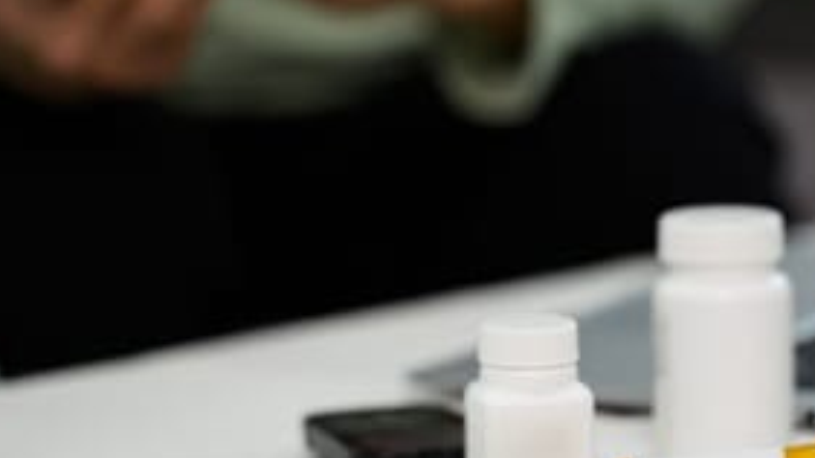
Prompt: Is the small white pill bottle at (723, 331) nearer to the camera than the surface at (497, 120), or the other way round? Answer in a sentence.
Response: Out of the surface at (497, 120) and the small white pill bottle at (723, 331), closest to the camera is the small white pill bottle at (723, 331).

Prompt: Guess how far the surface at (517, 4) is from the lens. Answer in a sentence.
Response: Seen from the camera, the surface at (517, 4) lies at a depth of 1.69 metres.

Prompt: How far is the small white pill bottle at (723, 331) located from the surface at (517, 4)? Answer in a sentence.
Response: A string stretched from the small white pill bottle at (723, 331) to the surface at (517, 4) would measure 0.64 metres.

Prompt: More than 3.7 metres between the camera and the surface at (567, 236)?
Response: no

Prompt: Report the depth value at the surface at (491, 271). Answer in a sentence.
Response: Seen from the camera, the surface at (491, 271) lies at a depth of 1.70 metres.

